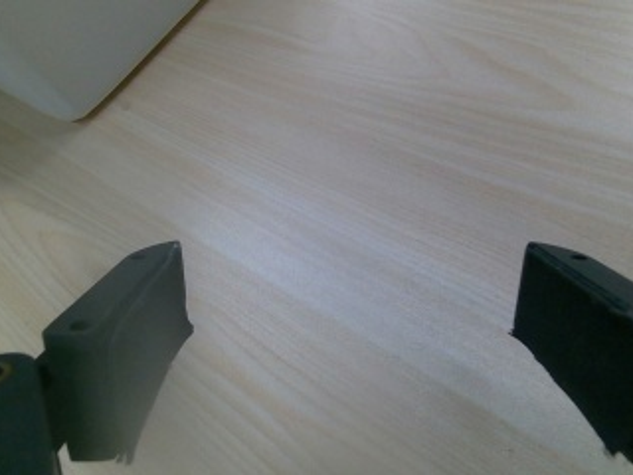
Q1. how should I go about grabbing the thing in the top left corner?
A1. Move the camera to see more of it first, since only a rounded pale corner is in view, then close on it gently.

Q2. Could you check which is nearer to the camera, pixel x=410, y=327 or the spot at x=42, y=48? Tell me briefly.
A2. That's pixel x=410, y=327.

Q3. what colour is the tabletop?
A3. It's a pale beige wood-grain colour.

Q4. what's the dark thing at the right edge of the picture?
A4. It's one of the gripper's own fingers.

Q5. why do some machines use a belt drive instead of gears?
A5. Belts run quieter, need no lubrication and can absorb some shock and vibration.

